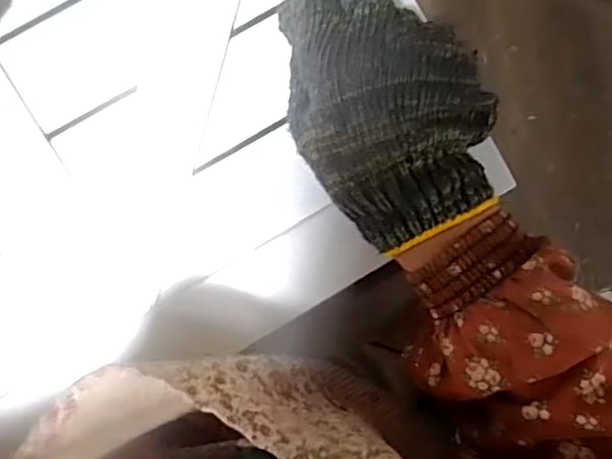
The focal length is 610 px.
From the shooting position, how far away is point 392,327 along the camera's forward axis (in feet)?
1.057

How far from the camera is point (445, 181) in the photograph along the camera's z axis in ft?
0.839

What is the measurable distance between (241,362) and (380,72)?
0.136 meters

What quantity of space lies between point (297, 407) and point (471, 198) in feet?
0.390

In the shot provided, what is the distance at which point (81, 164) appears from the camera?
31.2 cm

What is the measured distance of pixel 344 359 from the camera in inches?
12.64

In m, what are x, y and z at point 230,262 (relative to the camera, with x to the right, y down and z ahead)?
(-0.036, 0.016, 0.312)

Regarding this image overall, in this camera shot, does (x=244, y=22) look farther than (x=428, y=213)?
Yes

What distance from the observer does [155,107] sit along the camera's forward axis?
0.307 metres

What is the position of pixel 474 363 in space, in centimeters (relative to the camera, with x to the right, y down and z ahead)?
(7.0, 5.5, 24.6)

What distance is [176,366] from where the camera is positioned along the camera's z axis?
0.241 metres

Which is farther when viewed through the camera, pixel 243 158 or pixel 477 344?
pixel 243 158

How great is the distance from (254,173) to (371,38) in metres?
0.102

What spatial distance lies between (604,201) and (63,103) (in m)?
0.287

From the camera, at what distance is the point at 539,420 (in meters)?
0.241

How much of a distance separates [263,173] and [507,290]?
134 millimetres

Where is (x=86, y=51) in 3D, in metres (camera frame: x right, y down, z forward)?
(-0.104, -0.086, 0.305)

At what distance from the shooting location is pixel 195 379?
0.236 m

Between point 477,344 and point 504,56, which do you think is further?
point 504,56

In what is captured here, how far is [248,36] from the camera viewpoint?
0.304 m

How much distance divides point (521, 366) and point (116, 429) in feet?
0.523
